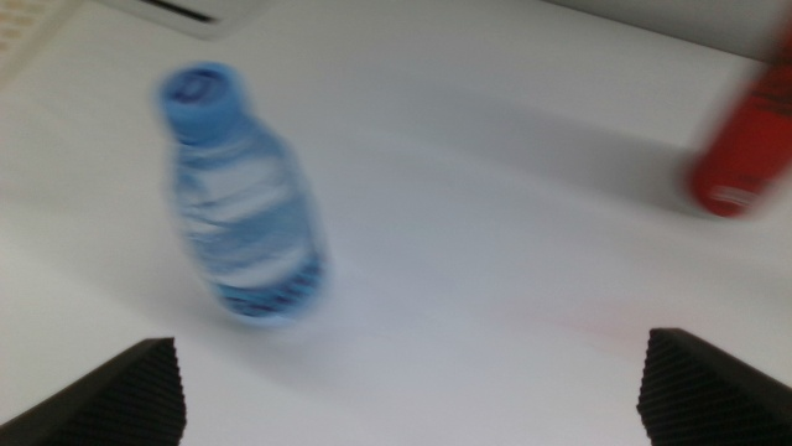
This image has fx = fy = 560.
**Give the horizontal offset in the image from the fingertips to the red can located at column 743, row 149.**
19 cm right, roughly.

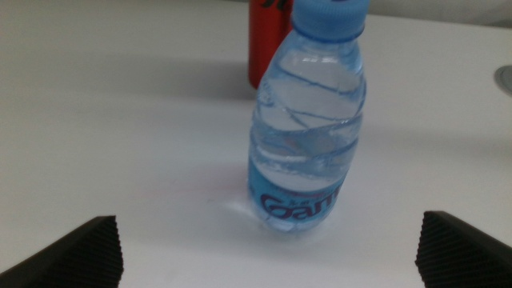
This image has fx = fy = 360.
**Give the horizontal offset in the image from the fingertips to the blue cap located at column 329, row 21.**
2 cm right, roughly.

